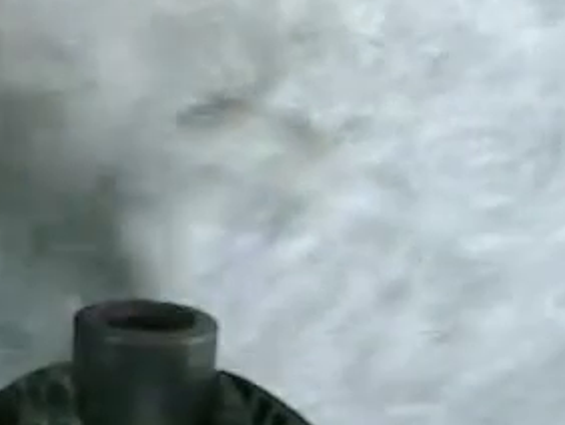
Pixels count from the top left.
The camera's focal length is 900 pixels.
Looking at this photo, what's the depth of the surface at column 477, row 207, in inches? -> 6.0
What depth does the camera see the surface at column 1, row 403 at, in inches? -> 4.3
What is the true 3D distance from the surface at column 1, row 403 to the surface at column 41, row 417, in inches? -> 0.2
